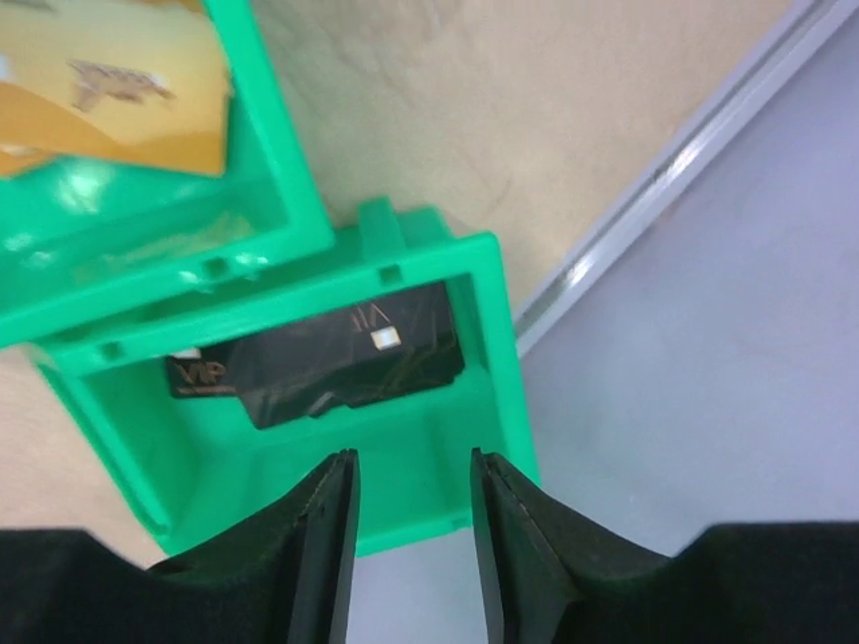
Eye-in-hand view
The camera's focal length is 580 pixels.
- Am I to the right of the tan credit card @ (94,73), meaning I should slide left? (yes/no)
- Yes.
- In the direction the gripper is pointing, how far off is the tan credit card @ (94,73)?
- 0.128 metres.
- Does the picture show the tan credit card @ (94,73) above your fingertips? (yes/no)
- Yes.
